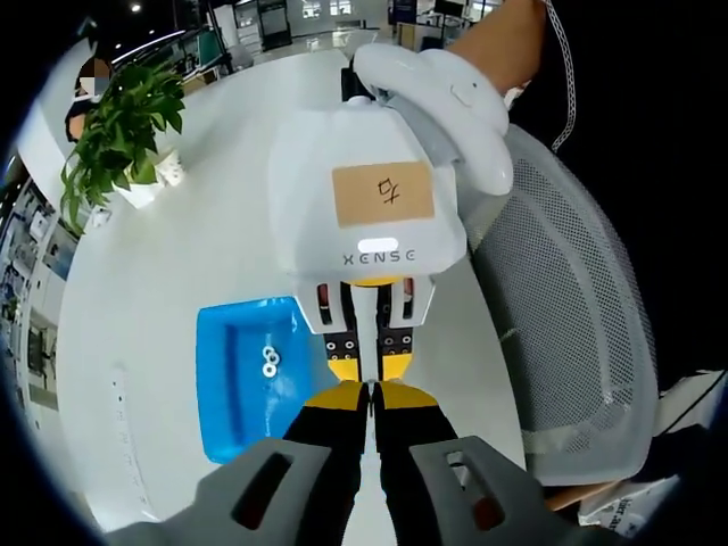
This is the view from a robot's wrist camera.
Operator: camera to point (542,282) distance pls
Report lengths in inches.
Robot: It's roughly 9 in from the lens.
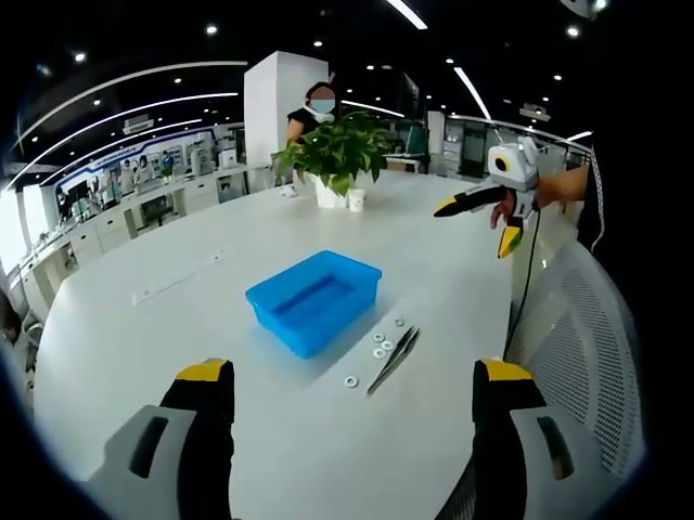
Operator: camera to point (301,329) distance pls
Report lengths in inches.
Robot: It's roughly 9 in from the lens.
